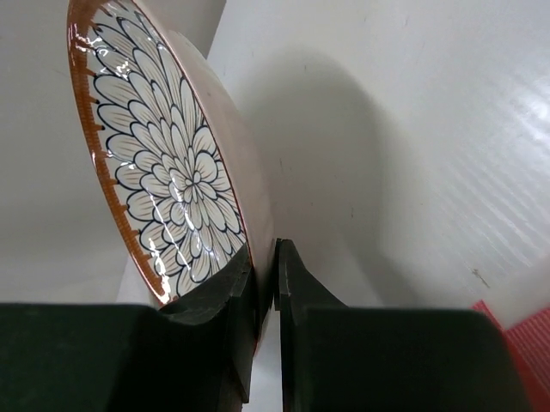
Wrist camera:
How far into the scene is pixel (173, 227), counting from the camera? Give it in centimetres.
22.1 cm
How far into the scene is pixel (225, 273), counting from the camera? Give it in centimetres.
10.2 cm
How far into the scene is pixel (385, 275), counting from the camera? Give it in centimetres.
13.5 cm
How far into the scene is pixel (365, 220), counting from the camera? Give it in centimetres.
14.5 cm
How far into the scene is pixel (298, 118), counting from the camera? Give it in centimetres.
18.8 cm
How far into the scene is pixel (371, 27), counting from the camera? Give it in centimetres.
14.8 cm
